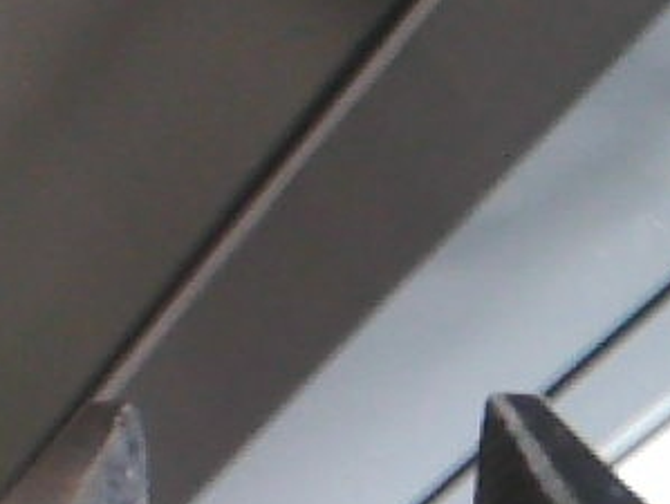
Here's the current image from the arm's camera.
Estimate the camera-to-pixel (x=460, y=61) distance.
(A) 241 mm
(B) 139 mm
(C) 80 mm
A
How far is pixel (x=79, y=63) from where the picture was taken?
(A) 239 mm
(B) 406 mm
A
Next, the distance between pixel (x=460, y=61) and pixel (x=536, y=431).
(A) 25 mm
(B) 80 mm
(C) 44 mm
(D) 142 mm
D
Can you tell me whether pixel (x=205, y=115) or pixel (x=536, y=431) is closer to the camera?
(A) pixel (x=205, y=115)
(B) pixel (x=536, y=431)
B
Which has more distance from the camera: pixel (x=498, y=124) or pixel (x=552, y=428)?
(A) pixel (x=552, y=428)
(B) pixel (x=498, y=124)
B
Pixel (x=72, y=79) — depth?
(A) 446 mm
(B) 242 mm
B
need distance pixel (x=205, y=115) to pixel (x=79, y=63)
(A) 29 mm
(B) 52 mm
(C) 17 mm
A
